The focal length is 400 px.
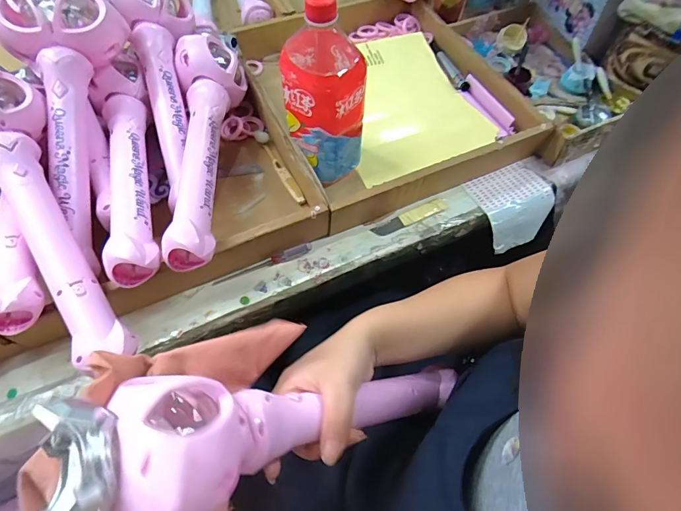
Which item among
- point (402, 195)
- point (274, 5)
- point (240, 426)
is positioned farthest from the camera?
point (274, 5)

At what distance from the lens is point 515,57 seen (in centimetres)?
69.8

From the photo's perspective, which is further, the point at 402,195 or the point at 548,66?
the point at 548,66

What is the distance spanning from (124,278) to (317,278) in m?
0.203

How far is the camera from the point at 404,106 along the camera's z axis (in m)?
0.616

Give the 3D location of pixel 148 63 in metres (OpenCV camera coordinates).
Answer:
(-0.242, -0.242, 0.505)

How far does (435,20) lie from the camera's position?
68.2cm

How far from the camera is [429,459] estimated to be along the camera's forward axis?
0.316m

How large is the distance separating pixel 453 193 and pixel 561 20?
1.333 ft

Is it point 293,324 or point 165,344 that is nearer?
point 293,324

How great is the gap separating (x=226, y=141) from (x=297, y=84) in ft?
0.603

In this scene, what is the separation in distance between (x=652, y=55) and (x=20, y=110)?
32.27 inches

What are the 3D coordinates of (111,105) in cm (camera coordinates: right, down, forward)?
(-28.4, -18.6, 49.7)

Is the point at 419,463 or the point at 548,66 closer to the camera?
the point at 419,463

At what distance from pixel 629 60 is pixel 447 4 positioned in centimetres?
30.3

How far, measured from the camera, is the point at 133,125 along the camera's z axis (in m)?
0.478

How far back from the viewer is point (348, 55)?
46.5 cm

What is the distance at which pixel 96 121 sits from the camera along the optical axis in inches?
19.37

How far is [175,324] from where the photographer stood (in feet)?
1.445

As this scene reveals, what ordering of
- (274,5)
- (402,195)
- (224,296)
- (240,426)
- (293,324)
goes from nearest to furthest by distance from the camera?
(240,426) → (293,324) → (224,296) → (402,195) → (274,5)

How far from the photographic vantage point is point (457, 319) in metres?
0.391

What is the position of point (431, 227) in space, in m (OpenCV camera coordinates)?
(0.119, -0.037, 0.525)

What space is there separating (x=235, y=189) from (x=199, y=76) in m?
0.149
